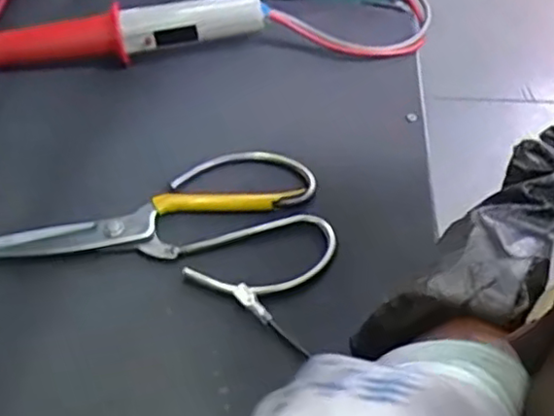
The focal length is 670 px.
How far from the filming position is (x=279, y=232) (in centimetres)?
39.9

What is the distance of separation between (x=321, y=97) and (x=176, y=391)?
0.269 meters

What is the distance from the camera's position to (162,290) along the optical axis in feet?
1.211

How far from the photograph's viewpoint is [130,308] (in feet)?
1.177

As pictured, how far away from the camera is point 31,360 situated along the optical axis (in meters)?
0.333

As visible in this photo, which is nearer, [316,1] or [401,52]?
[401,52]

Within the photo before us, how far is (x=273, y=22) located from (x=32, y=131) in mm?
195

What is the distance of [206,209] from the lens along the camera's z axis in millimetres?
408

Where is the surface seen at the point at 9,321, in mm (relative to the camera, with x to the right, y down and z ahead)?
(-141, 60, 349)

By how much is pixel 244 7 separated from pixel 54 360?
0.976 ft

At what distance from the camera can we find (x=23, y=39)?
48.2 cm

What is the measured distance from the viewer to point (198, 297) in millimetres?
366

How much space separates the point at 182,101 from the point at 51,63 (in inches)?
4.25

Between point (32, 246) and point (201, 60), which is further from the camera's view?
point (201, 60)

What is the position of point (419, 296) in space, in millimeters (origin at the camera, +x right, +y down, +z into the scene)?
(54, 34, 259)

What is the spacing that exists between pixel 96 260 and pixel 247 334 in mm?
98

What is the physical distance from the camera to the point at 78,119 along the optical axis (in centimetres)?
47.5

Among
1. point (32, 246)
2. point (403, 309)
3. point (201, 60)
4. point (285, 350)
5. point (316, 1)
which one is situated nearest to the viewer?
point (403, 309)

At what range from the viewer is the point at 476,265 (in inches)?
10.25

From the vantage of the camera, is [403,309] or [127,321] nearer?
[403,309]

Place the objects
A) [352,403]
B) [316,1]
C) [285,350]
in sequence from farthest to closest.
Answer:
[316,1], [285,350], [352,403]

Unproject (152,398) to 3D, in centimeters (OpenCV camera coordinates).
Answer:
(-6.1, 9.2, 32.3)

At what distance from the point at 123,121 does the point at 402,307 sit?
0.285m
